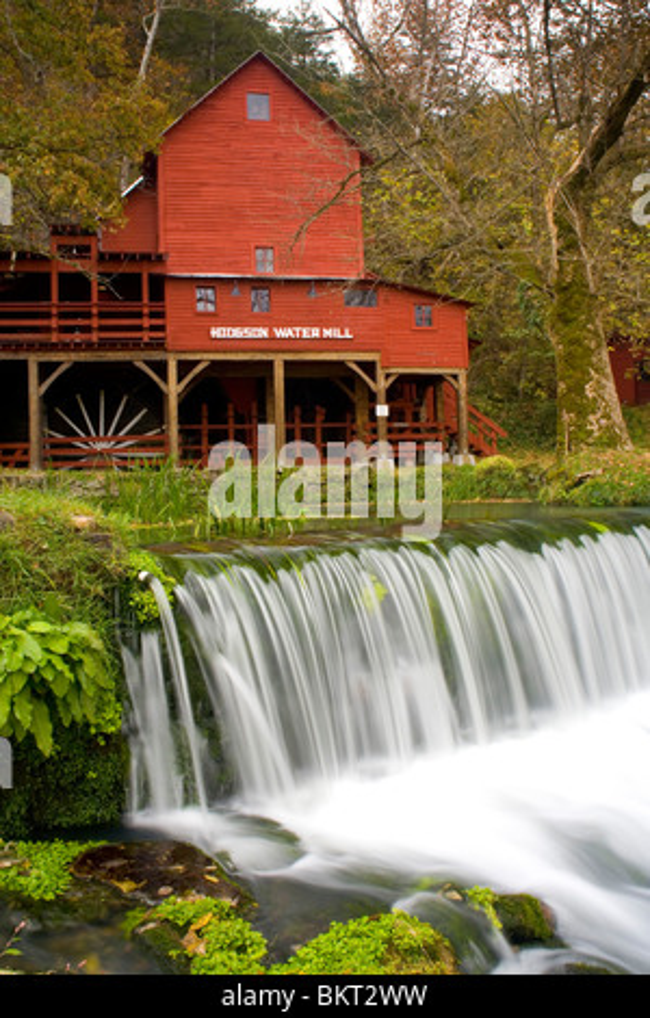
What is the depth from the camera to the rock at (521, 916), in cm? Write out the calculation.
Edges: (498, 919), (554, 919)
Real size parallel to the image plane: about 28.4 cm
Apparent size = 554 - 498 = 56 px
Focal length: about 830 px
Depth = focal length * real size / apparent size = 830 * 28.4 / 56 = 420.9 cm
